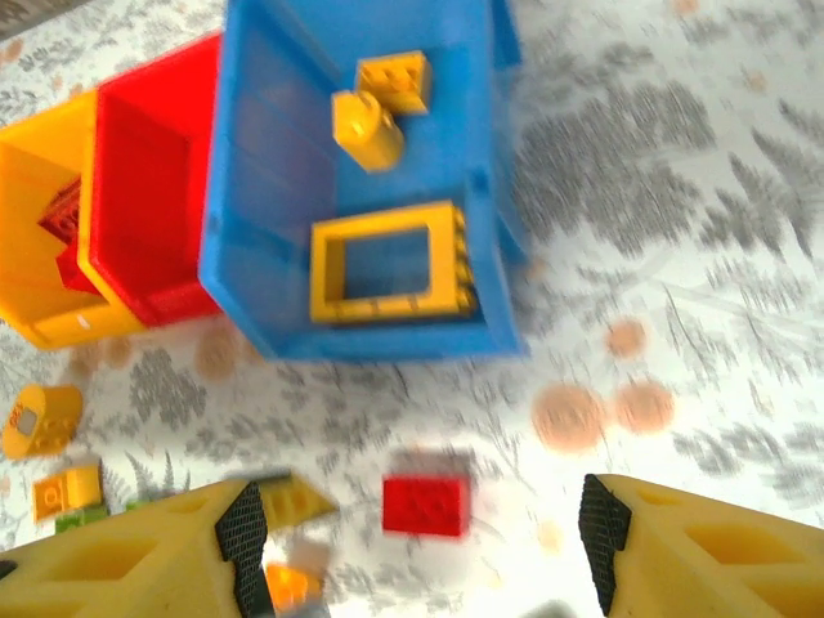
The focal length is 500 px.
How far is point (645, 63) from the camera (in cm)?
30.4
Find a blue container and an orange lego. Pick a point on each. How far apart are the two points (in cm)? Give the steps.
Blue container: pixel (281, 179), depth ≈ 30.7 cm
Orange lego: pixel (44, 419), depth ≈ 40.0 cm
Difference in the image plane ≈ 27.4 cm
Depth difference = 40.0 - 30.7 = 9.3 cm
Distance = sqrt(difference in the image plane^2 + depth difference^2) = sqrt(27.4^2 + 9.3^2) = 28.9 cm
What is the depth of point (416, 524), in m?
0.284
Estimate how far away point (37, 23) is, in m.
0.562
